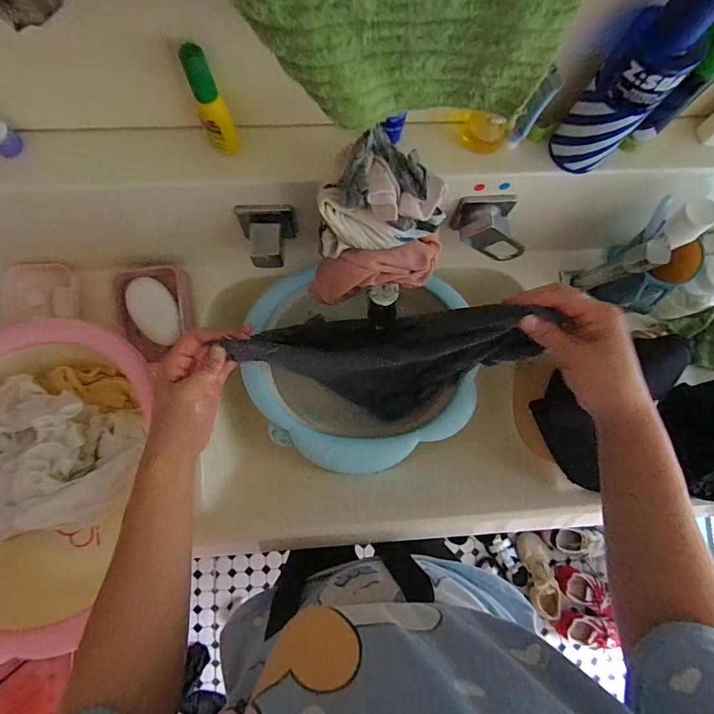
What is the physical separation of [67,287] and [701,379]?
83.4 centimetres

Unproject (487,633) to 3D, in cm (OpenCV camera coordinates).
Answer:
(9.9, 21.0, 31.5)

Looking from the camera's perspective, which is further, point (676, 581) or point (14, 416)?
point (14, 416)

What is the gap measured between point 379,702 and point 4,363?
47.9 cm

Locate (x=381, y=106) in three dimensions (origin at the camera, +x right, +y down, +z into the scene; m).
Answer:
(0.016, -0.163, 0.269)

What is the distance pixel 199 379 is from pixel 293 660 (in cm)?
22.6

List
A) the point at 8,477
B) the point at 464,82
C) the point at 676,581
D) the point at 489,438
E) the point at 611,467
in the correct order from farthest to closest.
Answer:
the point at 489,438
the point at 8,477
the point at 611,467
the point at 676,581
the point at 464,82

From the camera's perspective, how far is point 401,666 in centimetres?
26.0

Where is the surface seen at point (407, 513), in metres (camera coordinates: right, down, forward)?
(0.064, 0.199, 0.524)

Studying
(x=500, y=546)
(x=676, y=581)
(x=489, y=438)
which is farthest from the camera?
(x=500, y=546)

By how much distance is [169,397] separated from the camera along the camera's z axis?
359mm

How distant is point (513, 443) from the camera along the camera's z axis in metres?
0.600

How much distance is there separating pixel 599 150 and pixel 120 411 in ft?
1.805

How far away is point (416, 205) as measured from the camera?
1.132 feet

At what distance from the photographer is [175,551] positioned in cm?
35.0

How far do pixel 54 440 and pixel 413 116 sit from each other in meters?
0.478

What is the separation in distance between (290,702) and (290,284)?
1.437 feet

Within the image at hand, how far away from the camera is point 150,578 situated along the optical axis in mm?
325

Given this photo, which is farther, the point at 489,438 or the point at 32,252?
the point at 489,438

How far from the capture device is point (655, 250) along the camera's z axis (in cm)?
41.0

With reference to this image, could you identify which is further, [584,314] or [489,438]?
[489,438]

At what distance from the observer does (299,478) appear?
566 mm

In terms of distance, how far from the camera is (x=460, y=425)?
1.853ft
